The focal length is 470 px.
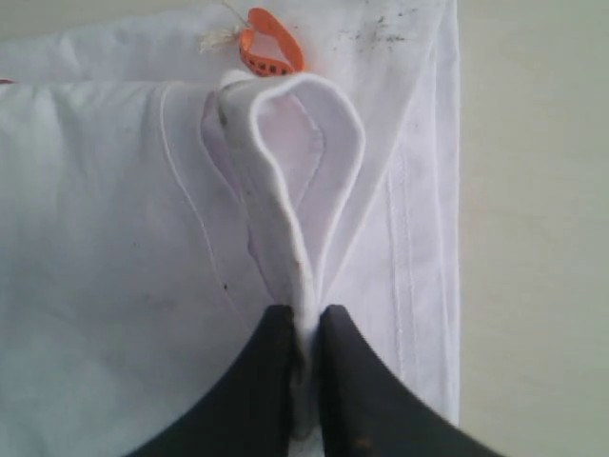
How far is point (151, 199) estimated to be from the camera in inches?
7.27

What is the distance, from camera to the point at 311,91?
0.567ft

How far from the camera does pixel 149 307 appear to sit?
0.610 feet

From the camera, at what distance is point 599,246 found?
172 mm

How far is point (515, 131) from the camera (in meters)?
0.182

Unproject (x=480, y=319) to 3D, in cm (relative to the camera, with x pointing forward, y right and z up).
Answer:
(18.2, 6.8, -4.2)

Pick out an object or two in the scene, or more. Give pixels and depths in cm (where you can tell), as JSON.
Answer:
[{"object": "small orange neck tag", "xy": [271, 46], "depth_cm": 18.8}, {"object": "white T-shirt", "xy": [304, 248]}]

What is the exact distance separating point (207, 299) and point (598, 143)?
0.156 meters

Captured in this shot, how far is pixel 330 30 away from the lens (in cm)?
18.6

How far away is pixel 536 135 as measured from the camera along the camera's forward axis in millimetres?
179

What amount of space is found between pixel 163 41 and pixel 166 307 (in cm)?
11.3

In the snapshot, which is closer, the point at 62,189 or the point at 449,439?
the point at 449,439

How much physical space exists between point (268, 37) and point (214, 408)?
0.153 m

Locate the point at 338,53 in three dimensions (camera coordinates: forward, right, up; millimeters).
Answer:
(183, 14, 61)

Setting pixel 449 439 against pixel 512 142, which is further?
pixel 512 142

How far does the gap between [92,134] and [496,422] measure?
0.193 m

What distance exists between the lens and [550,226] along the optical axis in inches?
6.97
